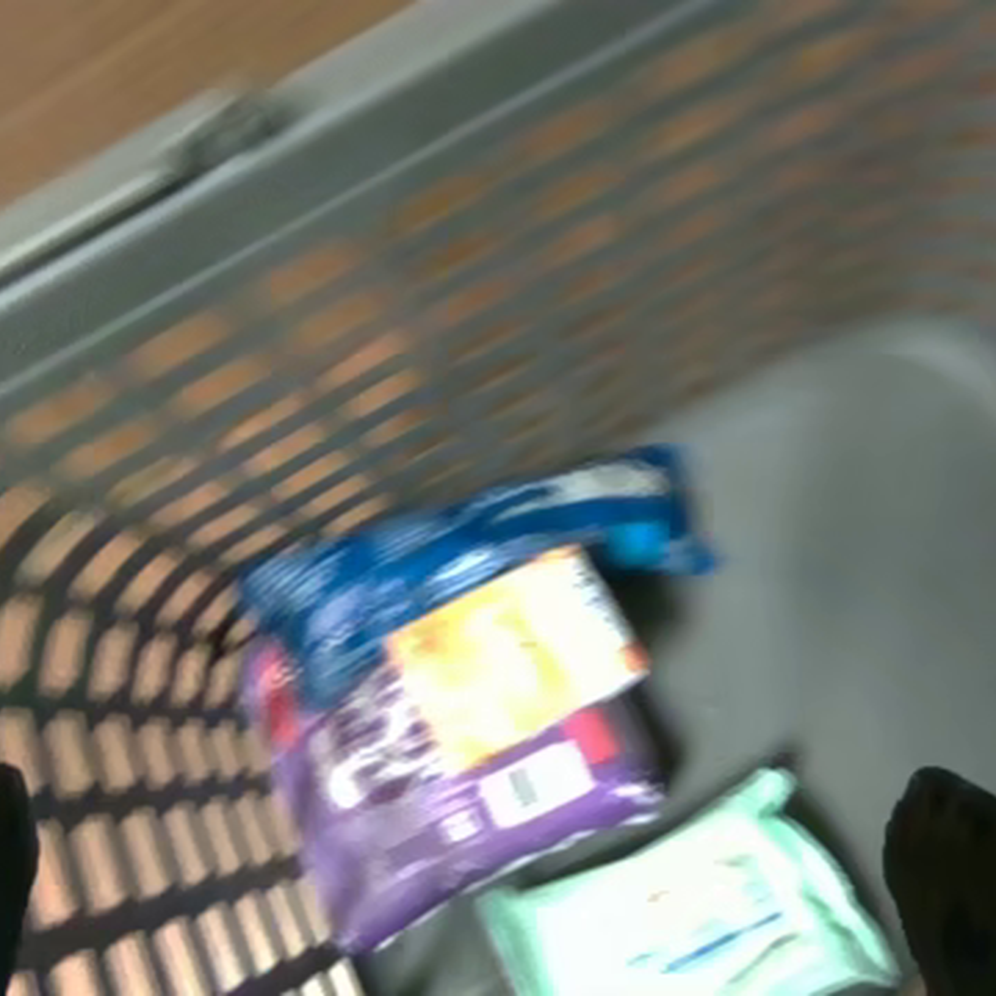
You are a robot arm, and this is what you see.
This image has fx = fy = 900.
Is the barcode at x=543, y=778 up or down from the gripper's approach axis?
down
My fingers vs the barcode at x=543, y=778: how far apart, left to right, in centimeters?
3 right
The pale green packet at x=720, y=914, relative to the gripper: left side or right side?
right
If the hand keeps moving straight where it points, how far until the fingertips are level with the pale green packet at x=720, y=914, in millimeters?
154
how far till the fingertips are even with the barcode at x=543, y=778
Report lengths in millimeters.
173
